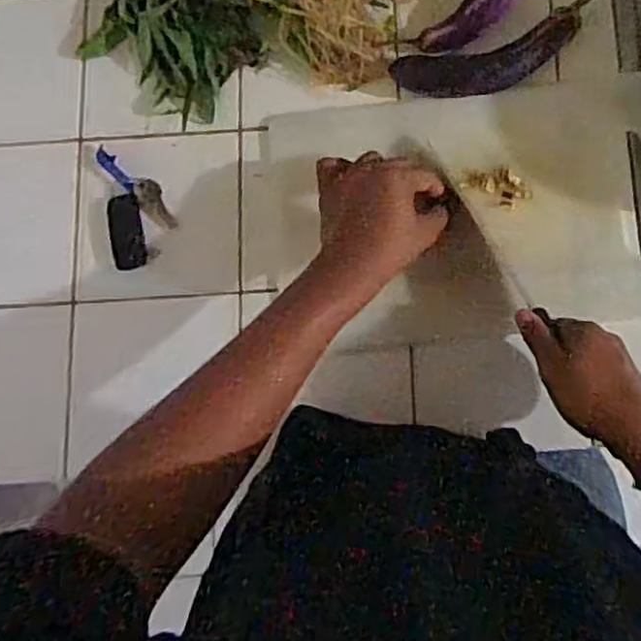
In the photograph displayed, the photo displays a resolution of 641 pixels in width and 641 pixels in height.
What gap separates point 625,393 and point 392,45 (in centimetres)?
38.4

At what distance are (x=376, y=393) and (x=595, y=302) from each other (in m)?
0.21

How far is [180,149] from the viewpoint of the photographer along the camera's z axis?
27.79 inches

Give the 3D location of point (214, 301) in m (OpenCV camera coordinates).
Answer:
(-0.092, -0.025, 0.702)

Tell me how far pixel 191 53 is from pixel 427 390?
38.6 cm

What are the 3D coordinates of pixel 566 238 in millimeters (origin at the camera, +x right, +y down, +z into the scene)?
(226, -75, 627)

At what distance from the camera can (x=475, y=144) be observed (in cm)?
64.3

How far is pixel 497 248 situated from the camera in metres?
0.64

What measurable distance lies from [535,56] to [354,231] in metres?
0.25

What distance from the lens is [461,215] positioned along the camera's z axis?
63.3 centimetres

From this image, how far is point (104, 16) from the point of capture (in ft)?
2.33

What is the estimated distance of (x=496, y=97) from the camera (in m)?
0.64

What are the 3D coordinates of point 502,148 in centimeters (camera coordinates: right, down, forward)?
(17.1, -16.1, 63.9)

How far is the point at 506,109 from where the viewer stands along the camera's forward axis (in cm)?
64.0

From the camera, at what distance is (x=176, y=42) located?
683 mm

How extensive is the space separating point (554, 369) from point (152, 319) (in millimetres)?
370

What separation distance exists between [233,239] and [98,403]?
18.6 centimetres

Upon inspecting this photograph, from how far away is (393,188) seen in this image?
1.915 ft
